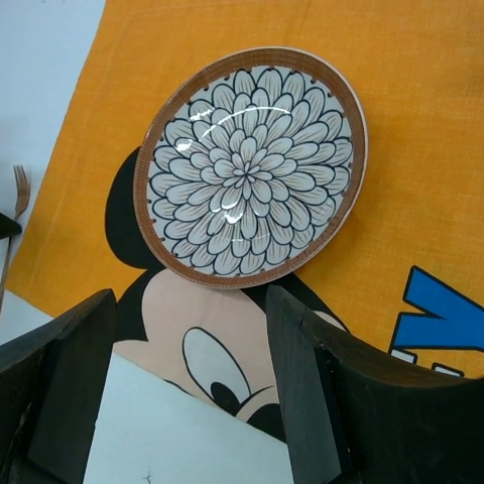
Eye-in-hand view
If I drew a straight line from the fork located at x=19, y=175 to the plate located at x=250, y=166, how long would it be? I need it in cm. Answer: 33.3 cm
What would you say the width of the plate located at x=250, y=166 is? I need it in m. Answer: 0.201 m
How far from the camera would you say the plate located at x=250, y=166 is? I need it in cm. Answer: 34.6 cm
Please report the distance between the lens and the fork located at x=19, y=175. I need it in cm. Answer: 52.1 cm
